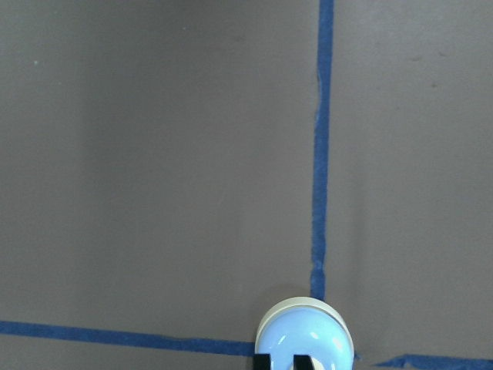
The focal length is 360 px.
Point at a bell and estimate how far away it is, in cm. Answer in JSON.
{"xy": [303, 341], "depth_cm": 21.0}
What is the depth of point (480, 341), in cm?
23.6
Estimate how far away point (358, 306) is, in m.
0.244
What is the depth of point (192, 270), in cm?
25.6
